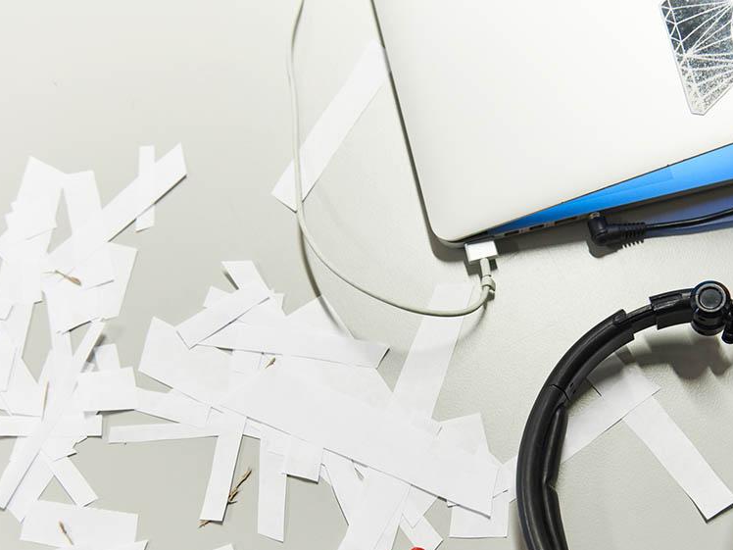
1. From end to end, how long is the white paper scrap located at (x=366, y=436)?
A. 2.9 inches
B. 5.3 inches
B
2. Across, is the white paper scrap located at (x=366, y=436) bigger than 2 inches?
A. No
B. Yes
A
